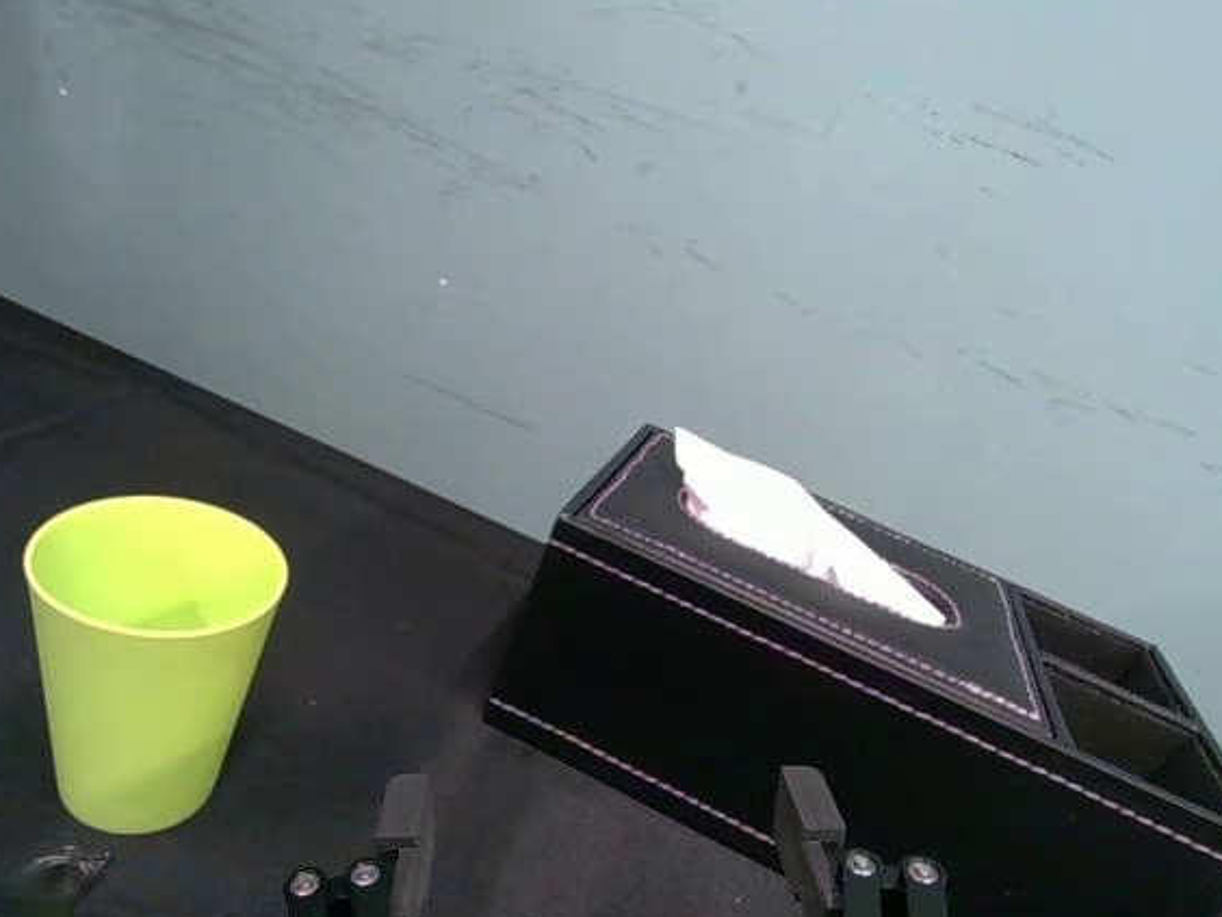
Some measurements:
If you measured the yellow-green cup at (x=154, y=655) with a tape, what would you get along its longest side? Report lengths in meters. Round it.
0.10 meters
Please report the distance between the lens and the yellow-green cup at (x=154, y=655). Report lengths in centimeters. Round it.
20 centimeters
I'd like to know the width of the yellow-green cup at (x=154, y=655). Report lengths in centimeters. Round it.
6 centimeters
